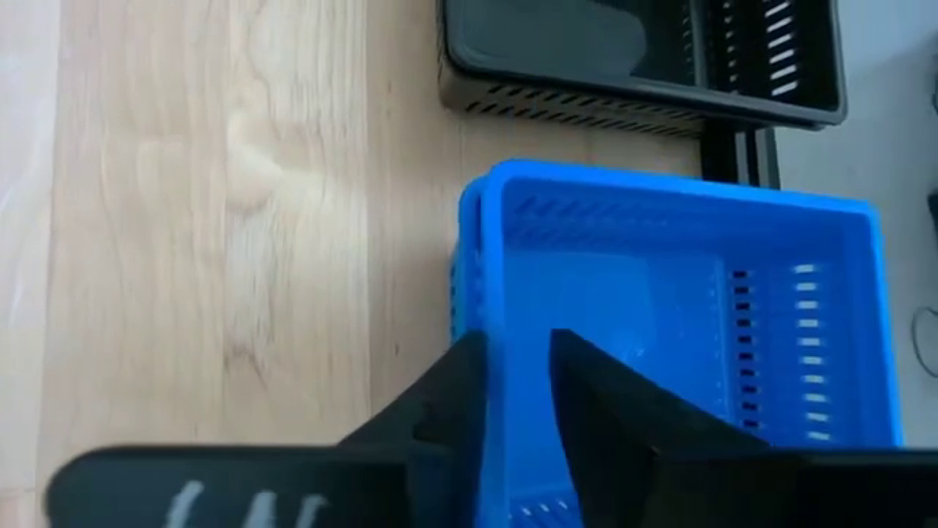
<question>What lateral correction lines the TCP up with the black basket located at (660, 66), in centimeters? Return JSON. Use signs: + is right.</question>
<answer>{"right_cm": 7.3}</answer>
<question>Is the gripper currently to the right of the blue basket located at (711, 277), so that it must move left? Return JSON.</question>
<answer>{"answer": false}</answer>
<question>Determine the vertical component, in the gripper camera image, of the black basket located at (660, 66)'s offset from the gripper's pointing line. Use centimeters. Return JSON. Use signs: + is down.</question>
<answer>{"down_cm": -6.6}</answer>
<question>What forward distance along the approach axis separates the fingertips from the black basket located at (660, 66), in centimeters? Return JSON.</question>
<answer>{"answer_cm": 13.2}</answer>
